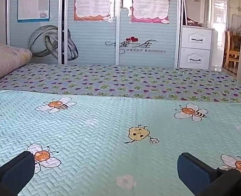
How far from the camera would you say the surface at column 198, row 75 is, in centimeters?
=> ~170.2 cm
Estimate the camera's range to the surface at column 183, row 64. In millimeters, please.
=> ~2830 mm
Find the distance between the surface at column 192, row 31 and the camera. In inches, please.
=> ~106.5 in
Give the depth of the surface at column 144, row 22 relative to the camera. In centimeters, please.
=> ~261.9 cm
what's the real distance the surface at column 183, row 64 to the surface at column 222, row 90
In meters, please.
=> ~1.518 m
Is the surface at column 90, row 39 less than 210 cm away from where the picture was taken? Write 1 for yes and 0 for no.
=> 0
